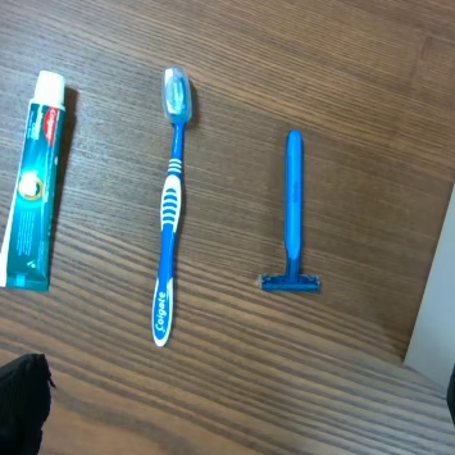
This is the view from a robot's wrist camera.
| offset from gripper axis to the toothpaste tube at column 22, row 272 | 15.2 centimeters left and 7.5 centimeters down |
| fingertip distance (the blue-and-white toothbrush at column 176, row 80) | 23.2 centimeters |
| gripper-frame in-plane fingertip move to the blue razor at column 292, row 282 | 2.9 centimeters right and 9.1 centimeters down |
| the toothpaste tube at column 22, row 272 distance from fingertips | 23.5 centimeters |
